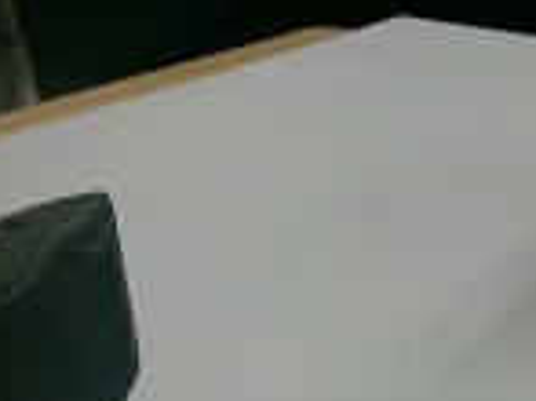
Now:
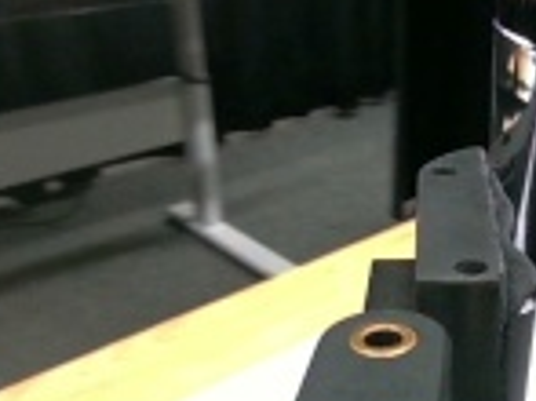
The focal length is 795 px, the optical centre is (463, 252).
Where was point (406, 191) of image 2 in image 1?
hidden
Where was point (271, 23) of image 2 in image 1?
out of view
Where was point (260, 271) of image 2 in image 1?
hidden
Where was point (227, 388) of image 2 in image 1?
out of view
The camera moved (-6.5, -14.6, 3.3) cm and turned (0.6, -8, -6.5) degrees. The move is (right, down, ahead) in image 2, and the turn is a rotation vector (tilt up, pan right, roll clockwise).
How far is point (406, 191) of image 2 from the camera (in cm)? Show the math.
Same point in image 1: hidden, so can't triangulate
Depth ≈ 156.2 cm
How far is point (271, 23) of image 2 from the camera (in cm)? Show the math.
Same point in image 1: out of view, so can't triangulate
Depth ≈ 237.3 cm
